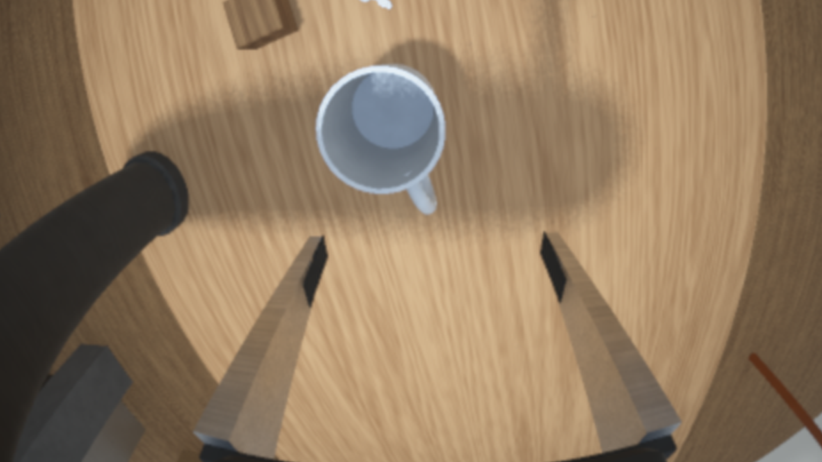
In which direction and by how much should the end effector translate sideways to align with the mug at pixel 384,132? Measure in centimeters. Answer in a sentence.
Lining my fingers up with the mug at pixel 384,132 takes a sideways move of 4.0 cm to the left.
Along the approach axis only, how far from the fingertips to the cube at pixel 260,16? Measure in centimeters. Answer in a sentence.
The approach-axis offset between the TCP and the cube at pixel 260,16 is 12.5 cm.
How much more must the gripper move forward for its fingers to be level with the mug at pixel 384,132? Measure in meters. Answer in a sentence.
Ignoring sideways offset, the mug at pixel 384,132 is ahead of the fingertips along the gripper's axis by 0.151 m.
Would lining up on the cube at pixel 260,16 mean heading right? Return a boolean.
false
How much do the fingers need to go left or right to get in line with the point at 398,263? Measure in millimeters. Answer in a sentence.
The left-right offset of the point at 398,263 with respect to the end effector is 34 mm to the left.
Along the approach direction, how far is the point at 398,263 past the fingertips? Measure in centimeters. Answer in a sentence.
Along the tool axis, the point at 398,263 sits beyond the tool tip by 13.9 cm.
